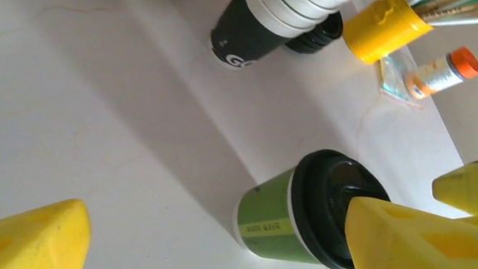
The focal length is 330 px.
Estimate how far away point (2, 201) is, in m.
0.232
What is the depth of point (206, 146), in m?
0.339
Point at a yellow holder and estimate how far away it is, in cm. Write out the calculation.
Pixel: (388, 25)
Edges: (350, 48), (412, 9)
Size in pixels = √((412 − 350)² + (48 − 9)²) = 73 px
Real size ≈ 11.1 cm
Depth = focal length × real size ÷ size in pixels = 330 × 11.1 ÷ 73 = 50.2 cm
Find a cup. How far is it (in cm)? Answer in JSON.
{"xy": [290, 218], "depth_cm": 22.7}
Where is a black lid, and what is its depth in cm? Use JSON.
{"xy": [329, 179], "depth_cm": 23.2}
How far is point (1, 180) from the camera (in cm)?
23.7
